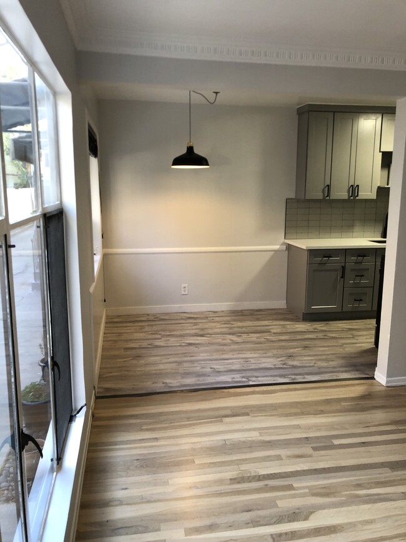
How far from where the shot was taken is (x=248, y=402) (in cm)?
314

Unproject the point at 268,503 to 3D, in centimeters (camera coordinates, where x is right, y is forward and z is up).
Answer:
(33, 212, -116)

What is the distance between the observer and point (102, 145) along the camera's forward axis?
4.85m

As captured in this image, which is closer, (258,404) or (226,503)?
(226,503)

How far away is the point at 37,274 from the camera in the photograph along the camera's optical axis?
75.4 inches

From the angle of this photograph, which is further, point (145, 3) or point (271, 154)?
point (271, 154)

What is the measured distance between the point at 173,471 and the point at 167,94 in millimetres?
3675

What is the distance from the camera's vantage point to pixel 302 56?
289 centimetres

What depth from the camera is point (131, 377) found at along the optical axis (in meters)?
3.52

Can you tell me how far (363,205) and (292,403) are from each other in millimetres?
3351

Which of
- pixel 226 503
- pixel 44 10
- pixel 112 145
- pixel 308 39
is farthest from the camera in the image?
pixel 112 145

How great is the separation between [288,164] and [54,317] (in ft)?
13.0

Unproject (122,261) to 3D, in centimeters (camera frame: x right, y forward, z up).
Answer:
(-97, 513, 11)

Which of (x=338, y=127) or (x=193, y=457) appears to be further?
(x=338, y=127)

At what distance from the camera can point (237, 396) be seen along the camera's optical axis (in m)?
3.23

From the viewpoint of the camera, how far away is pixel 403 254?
3.29 meters

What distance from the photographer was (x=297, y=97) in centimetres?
461

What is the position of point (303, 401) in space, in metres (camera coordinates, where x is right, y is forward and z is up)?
(0.74, 3.16, -0.97)

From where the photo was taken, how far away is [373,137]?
16.6 ft

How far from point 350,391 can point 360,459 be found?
0.89 m

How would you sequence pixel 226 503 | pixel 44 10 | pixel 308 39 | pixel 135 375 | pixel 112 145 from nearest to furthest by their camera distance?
1. pixel 44 10
2. pixel 226 503
3. pixel 308 39
4. pixel 135 375
5. pixel 112 145

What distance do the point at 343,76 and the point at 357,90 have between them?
14 centimetres

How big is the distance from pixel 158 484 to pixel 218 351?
193 cm
